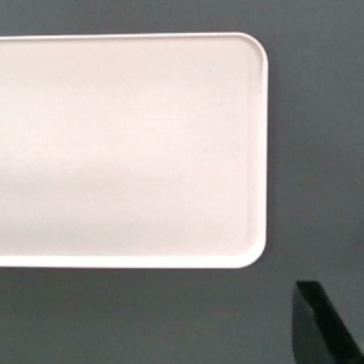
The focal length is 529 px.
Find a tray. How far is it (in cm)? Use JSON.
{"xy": [97, 152], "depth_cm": 59.3}
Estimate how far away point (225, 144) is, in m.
0.59
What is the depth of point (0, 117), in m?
0.59
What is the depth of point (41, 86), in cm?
58.5
